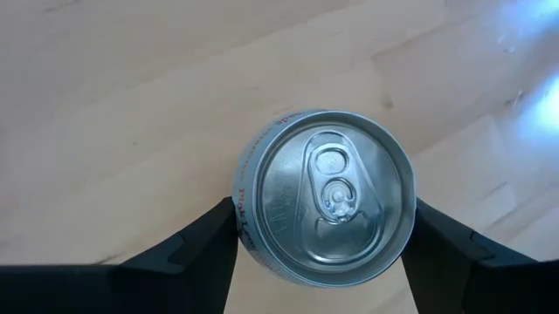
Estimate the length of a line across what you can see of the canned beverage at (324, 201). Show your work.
Real size ≈ 5.3 cm
Endpoints: (324, 110), (324, 286)
Size in the image = 286 - 110 = 176 px
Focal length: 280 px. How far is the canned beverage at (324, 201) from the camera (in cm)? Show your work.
Depth = focal length × real size / size in the image = 280 × 5.3 / 176 = 8.4 cm
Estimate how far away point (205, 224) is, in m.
0.08
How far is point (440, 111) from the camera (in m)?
0.26
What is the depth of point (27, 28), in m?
0.18
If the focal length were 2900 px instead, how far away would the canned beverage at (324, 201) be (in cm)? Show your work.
Depth = focal length × real size / size in the image = 2900 × 5.3 / 176 = 87.3 cm
